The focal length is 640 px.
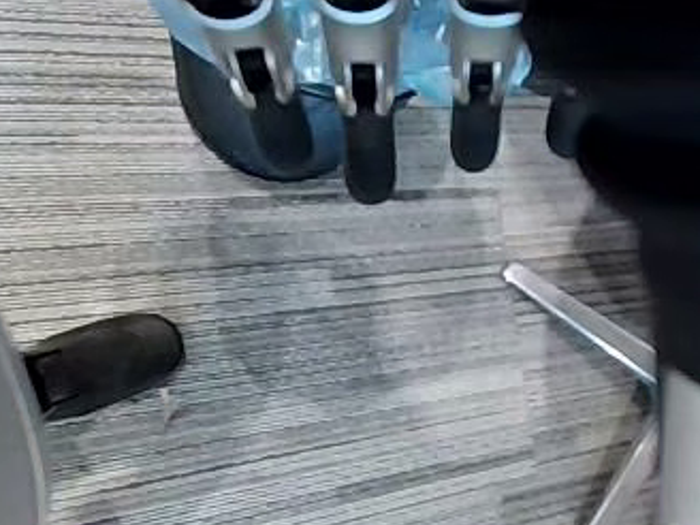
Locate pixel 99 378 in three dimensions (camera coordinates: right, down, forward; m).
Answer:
(-0.178, 0.085, 0.492)

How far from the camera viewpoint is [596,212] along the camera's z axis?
26.33 inches

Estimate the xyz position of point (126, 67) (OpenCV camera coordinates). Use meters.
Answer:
(-0.177, -0.158, 0.567)

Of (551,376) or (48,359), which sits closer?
(48,359)

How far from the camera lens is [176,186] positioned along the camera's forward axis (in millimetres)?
562

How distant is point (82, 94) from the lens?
0.56 metres

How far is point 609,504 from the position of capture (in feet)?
1.94

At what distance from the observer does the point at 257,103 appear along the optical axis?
15.2cm

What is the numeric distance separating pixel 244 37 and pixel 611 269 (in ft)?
2.02

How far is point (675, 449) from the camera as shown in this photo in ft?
0.20

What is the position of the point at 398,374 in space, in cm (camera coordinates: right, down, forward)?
(4.6, 10.3, 58.8)

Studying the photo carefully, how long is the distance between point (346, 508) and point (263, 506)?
72 millimetres

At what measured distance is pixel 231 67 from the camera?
13.8 centimetres

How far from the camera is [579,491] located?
61.6 centimetres

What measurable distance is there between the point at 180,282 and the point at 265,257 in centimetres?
7.2

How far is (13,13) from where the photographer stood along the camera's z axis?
552mm

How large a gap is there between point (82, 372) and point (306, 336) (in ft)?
0.57

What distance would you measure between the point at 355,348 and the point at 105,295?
20.6 centimetres

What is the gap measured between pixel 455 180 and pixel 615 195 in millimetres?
588
